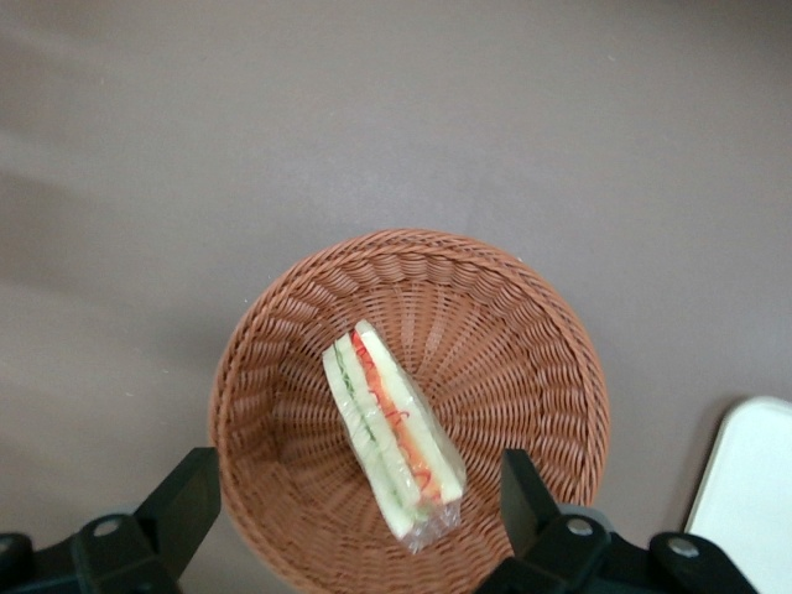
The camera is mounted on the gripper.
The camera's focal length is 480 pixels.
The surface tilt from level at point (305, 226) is 0°.
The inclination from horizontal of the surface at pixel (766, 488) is 0°.
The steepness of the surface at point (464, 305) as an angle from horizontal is 10°.
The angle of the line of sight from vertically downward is 3°.
